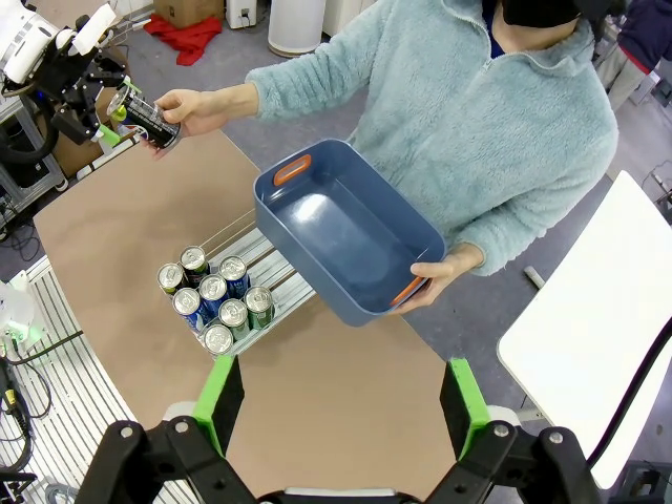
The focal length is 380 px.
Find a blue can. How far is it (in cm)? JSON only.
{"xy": [213, 286], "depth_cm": 66.6}
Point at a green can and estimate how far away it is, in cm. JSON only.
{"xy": [259, 305], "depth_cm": 66.7}
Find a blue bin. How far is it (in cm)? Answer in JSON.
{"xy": [332, 215], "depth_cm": 66.3}
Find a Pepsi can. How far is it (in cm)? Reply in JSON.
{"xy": [187, 303], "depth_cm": 64.4}
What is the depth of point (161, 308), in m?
0.771
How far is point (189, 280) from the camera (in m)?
0.743
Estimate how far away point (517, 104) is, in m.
0.510
